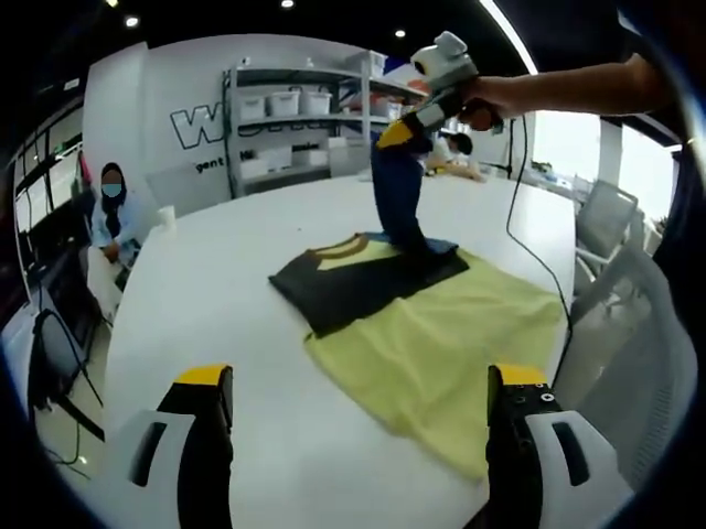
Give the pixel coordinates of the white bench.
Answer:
[210, 298]

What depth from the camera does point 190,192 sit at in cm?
99.6

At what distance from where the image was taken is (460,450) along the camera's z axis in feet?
0.455

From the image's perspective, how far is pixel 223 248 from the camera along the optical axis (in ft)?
1.608

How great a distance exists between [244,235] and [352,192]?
1.653 feet

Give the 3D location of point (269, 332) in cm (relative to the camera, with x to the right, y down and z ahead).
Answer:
(-11.1, 8.6, 27.3)

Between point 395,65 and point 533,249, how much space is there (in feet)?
14.211

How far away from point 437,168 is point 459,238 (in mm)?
1101

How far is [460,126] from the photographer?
12.079 ft

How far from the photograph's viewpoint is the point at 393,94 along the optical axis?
9.853 feet

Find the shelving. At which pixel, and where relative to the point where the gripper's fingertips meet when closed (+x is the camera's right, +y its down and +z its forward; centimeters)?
[298, 127], offset (-73.5, -176.0, 238.1)

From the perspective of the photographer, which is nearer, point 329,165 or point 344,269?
point 344,269

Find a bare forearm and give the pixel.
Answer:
(574,86)

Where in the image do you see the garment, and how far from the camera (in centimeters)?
(364, 281), 35.9 centimeters

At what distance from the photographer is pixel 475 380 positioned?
0.655ft

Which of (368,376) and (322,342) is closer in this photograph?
(368,376)

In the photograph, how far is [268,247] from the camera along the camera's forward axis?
0.485 meters

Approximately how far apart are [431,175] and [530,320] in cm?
125.8

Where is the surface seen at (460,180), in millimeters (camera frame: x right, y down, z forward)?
(643, -526, 1300)

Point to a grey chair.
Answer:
(629,353)

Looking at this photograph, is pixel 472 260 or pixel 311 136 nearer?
pixel 472 260

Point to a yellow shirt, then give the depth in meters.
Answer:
(441, 353), 0.235 meters

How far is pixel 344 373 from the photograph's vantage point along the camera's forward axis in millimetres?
223
